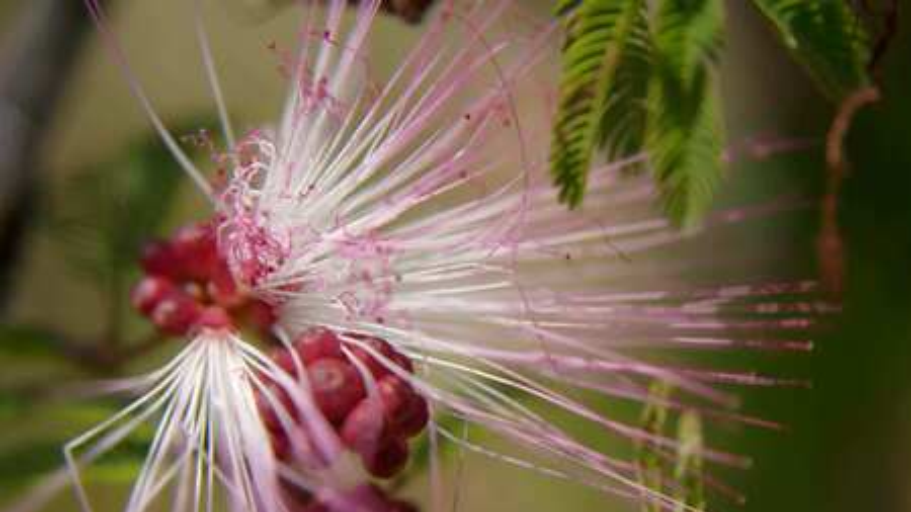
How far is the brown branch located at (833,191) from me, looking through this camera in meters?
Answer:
approximately 0.113 m
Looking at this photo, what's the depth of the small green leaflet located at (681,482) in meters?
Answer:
approximately 0.112 m
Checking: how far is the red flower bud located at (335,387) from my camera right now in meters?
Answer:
approximately 0.110 m
